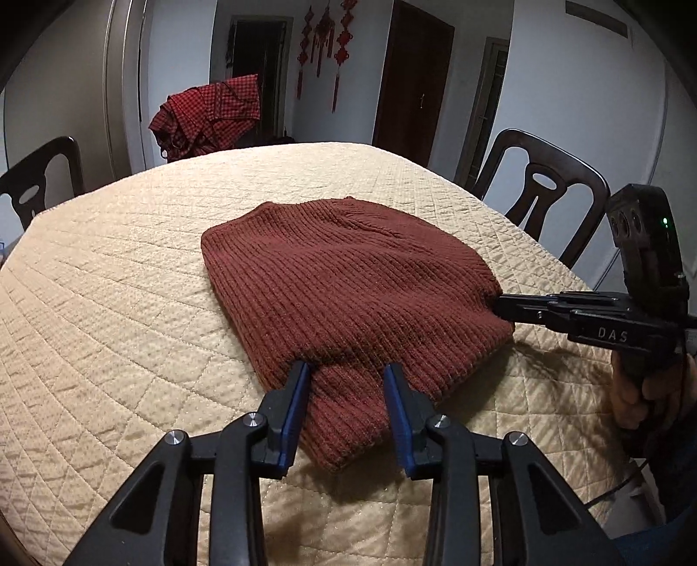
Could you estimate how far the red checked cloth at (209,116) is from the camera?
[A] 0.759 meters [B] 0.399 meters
A
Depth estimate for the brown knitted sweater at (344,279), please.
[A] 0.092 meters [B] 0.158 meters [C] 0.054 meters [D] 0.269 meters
B
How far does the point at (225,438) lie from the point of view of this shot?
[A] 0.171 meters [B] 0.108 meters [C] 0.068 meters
C
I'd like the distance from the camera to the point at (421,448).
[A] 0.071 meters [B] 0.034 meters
A
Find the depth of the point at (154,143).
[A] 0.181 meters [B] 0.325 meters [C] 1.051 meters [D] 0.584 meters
C
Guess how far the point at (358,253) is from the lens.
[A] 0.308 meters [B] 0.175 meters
B
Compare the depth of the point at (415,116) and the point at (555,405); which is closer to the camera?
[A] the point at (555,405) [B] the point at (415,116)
A
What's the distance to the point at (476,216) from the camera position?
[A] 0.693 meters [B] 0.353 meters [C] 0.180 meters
B
